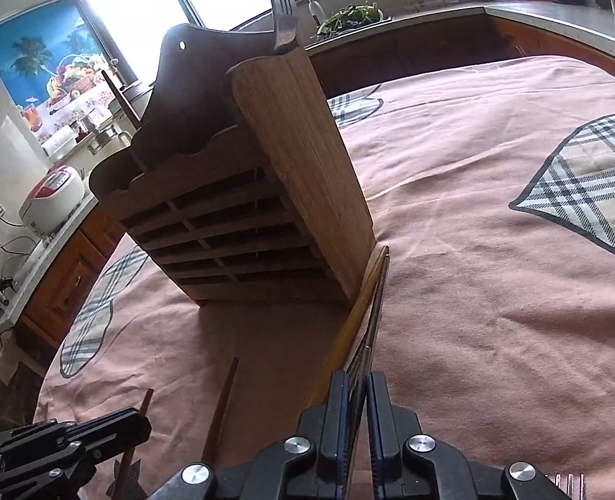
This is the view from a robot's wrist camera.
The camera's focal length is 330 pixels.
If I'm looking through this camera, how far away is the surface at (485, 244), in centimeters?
17.0
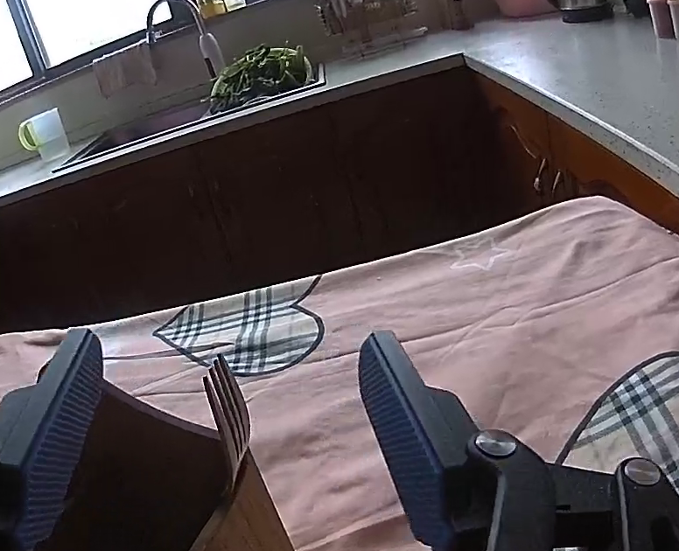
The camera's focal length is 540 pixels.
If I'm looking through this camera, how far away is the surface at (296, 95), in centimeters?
124.1
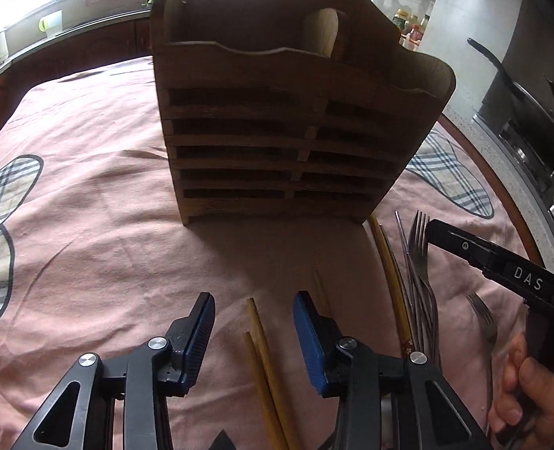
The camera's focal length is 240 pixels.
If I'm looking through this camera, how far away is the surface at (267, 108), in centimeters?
9.9
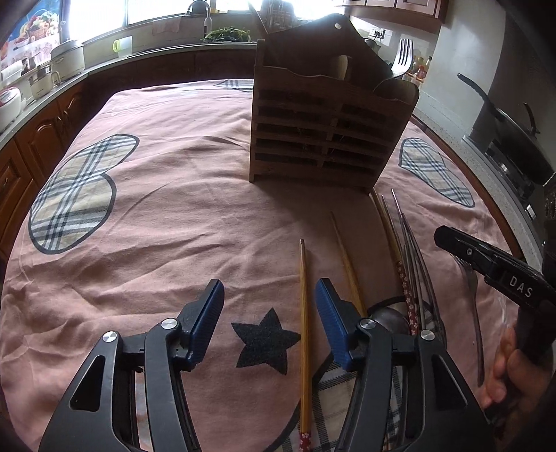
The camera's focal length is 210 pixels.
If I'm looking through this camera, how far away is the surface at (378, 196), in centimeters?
22.6
